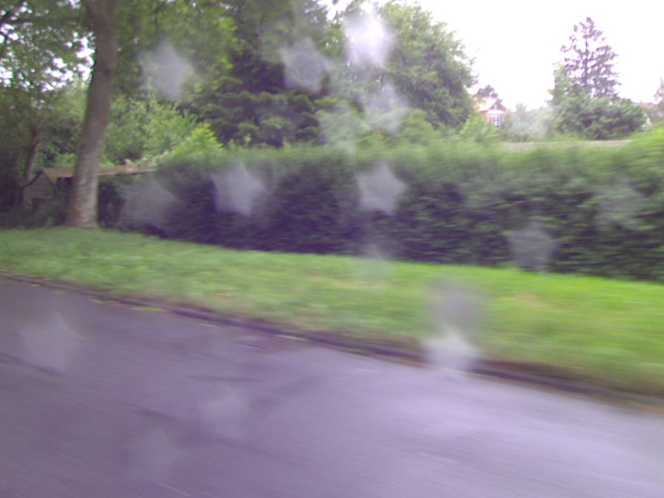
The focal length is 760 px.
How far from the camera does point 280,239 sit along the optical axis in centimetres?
1960

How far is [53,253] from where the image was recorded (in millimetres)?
12767

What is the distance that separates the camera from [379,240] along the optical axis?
17200mm

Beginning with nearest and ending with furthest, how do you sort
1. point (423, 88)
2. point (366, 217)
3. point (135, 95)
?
point (366, 217) < point (135, 95) < point (423, 88)

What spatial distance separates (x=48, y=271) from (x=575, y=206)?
8922 mm

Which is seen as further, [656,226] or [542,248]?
[542,248]

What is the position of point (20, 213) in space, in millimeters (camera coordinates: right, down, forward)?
(-13174, -1548, 33327)

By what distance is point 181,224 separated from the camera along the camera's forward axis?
22.5 meters

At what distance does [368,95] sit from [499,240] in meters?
58.4

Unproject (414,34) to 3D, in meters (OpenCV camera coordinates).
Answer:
(8.32, -21.02, 74.89)

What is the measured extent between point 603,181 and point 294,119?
35.0m

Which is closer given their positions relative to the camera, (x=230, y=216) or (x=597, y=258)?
(x=597, y=258)

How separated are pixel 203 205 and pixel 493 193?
32.0 feet

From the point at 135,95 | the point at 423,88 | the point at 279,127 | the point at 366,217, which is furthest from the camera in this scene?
the point at 423,88

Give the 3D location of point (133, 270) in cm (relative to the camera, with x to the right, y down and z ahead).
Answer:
(-262, 26, 1039)

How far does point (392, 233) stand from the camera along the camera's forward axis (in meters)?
17.0

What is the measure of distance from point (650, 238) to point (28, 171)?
2882cm

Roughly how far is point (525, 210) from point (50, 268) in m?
8.46

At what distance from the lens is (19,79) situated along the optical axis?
41.4m

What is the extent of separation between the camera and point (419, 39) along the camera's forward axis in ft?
246

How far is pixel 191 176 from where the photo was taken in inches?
909

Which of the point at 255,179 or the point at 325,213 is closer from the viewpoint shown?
the point at 325,213

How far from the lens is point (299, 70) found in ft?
157
